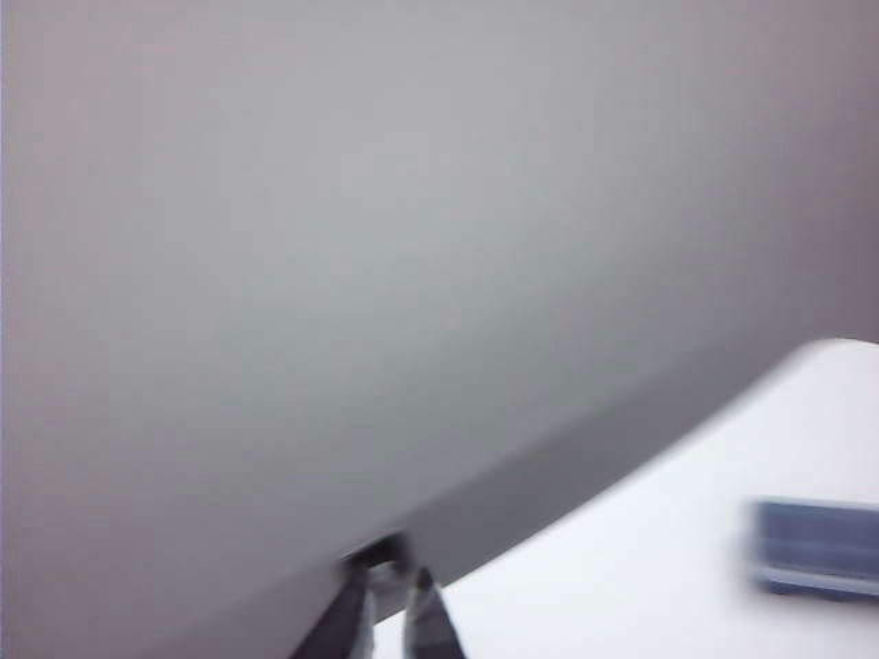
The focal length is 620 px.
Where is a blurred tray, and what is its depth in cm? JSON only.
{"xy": [817, 548], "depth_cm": 41.9}
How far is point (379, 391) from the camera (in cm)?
78.8
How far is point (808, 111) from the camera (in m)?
0.871
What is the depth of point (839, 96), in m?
0.880
